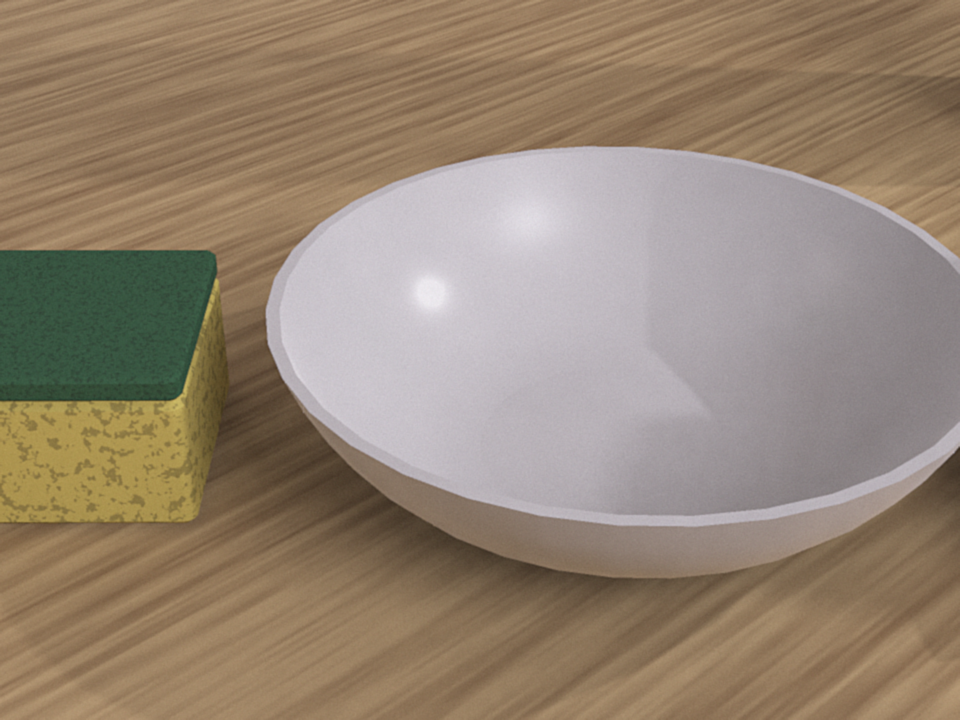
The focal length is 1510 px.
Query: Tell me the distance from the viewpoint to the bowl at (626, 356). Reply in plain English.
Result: The depth of the bowl at (626, 356) is 15.3 inches.
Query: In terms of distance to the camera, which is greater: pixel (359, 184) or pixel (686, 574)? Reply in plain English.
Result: Of pixel (359, 184) and pixel (686, 574), the camera is farther from pixel (359, 184).
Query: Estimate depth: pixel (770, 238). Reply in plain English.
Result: Pixel (770, 238) is at a depth of 15.4 inches.
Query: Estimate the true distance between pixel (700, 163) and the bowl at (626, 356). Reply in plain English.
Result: The Euclidean distance from pixel (700, 163) to the bowl at (626, 356) measures 2.2 inches.
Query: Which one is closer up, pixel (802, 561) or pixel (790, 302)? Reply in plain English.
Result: For pixel (802, 561) versus pixel (790, 302), closer to the camera is pixel (802, 561).
